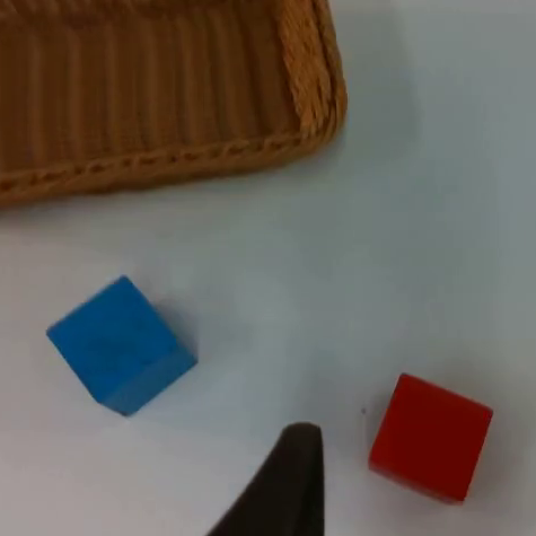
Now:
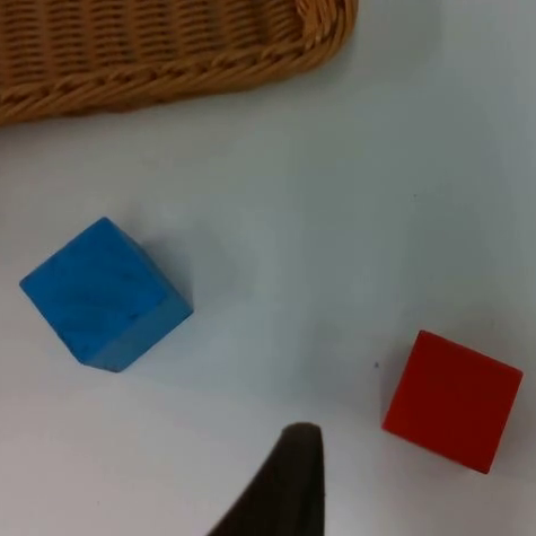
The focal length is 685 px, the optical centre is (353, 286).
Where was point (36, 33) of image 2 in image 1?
[68, 126]
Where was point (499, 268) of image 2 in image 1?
[471, 325]
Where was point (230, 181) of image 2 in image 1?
[234, 250]
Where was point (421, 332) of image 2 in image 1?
[402, 375]
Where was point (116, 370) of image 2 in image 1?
[127, 414]
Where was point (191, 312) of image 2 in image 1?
[195, 362]
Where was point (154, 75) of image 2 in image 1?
[173, 158]
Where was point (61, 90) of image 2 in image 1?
[91, 170]
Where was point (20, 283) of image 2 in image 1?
[47, 332]
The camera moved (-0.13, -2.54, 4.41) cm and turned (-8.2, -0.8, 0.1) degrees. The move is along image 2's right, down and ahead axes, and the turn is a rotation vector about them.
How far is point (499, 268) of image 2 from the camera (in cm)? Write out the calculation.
Match in image 1: (471, 325)
Lens distortion: small
Without the rotation = (471, 325) rotated by (8.2, 0.8, -0.1) degrees = (481, 227)
Parallax in y = 227 - 268 = -41 px
Pixels from centre = 227 - 286 = -59 px
Depth = (focal length * move down - pixels from centre * move ahead) / parallax = (685 * (-2.54) - (-59) * 4.41) / (-41) = (-1739.9 - (-260.19)) / (-41) = -1479.71 / (-41) = 36.1 cm
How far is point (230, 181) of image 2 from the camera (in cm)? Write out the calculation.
Match in image 1: (234, 250)
Lens distortion: small
Without the rotation = (234, 250) rotated by (8.2, 0.8, -0.1) degrees = (242, 151)
Parallax in y = 151 - 181 = -30 px
Pixels from centre = 151 - 286 = -135 px
Depth = (focal length * move down - pixels from centre * move ahead) / parallax = (685 * (-2.54) - (-135) * 4.41) / (-30) = (-1739.9 - (-595.35)) / (-30) = -1144.55 / (-30) = 38.2 cm
